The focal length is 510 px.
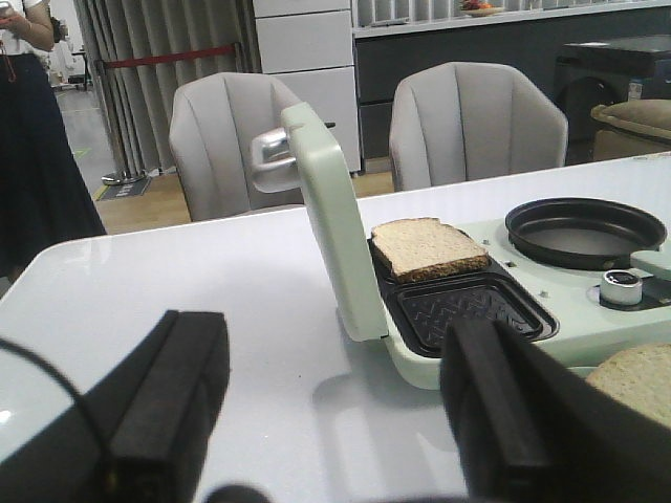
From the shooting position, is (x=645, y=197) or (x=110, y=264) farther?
(x=645, y=197)

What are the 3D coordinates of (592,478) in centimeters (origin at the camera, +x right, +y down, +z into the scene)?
(3.5, 3.5, 7.2)

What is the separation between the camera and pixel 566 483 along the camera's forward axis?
0.255 feet

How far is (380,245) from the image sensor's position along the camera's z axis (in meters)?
0.601

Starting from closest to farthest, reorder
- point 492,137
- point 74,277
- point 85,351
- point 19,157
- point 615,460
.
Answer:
1. point 615,460
2. point 85,351
3. point 74,277
4. point 492,137
5. point 19,157

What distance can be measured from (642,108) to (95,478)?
6.550ft

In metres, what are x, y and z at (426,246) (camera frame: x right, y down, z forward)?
(0.103, 0.021, 0.588)

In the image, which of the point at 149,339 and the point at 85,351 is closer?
the point at 149,339

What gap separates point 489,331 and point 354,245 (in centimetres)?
24.4

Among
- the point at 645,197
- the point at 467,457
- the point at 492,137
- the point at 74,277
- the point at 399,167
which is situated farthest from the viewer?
the point at 492,137

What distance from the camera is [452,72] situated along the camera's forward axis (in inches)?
57.44

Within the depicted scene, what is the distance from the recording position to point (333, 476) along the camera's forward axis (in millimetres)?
399

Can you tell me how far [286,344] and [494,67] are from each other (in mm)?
1169

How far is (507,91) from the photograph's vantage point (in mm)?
1424

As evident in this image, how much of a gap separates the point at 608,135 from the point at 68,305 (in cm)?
178.2

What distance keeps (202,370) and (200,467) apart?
0.019 meters

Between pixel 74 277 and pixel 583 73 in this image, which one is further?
pixel 583 73

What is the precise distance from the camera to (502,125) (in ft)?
4.701

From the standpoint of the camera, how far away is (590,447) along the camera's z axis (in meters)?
0.072

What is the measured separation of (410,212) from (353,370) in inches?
16.43

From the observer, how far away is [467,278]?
540 mm

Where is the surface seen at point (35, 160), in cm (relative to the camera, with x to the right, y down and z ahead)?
(-112.5, -25.1, 193.8)

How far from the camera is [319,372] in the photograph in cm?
51.1
